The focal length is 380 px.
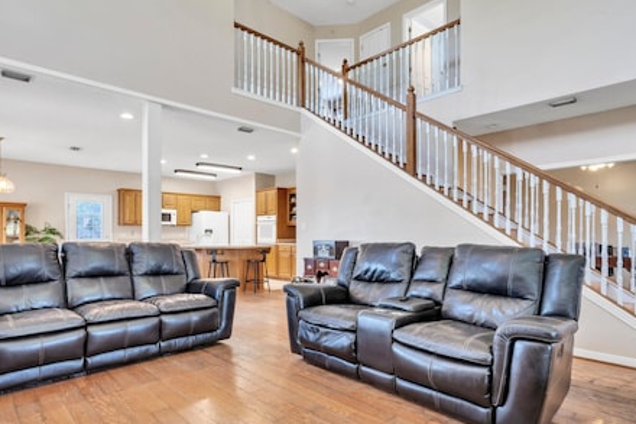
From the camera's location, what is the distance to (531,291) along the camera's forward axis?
2631mm

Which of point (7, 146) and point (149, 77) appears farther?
point (7, 146)

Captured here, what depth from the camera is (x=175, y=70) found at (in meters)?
4.68

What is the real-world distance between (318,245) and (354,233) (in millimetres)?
609

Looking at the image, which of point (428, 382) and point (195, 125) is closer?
point (428, 382)

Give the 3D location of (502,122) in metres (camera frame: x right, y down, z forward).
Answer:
(2.47, -1.20, 5.53)

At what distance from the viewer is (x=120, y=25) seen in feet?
13.7

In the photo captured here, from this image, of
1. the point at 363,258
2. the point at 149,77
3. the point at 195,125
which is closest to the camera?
the point at 363,258

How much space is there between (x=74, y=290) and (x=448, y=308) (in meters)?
3.15

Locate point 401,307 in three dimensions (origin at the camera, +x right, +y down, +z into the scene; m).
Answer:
(0.60, 0.71, 2.84)

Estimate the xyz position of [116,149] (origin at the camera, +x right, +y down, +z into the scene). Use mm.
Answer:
(-3666, -1114, 6713)

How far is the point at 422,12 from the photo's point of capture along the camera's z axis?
7.25 metres

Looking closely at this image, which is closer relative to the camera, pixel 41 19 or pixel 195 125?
pixel 41 19

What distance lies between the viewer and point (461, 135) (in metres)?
4.45

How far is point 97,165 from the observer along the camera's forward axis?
8.09 meters

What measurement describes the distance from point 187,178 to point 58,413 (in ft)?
27.3

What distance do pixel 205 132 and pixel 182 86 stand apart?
3.64 ft

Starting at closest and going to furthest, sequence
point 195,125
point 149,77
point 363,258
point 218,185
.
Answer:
point 363,258
point 149,77
point 195,125
point 218,185

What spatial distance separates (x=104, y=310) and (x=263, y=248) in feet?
15.1

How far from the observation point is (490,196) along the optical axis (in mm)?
4586

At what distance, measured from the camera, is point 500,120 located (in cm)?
545

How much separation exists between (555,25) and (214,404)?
17.0ft

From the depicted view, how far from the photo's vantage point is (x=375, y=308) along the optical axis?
2927 millimetres
